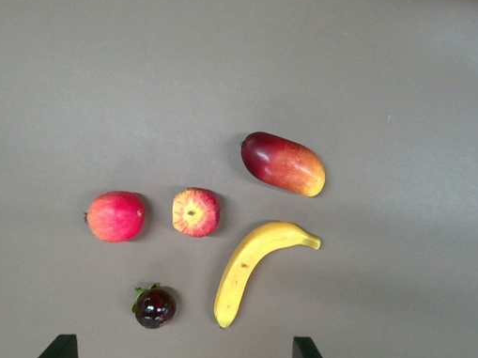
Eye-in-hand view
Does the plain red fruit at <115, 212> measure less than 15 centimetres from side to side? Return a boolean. True
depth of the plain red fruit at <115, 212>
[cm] Roughly 49.6 centimetres.
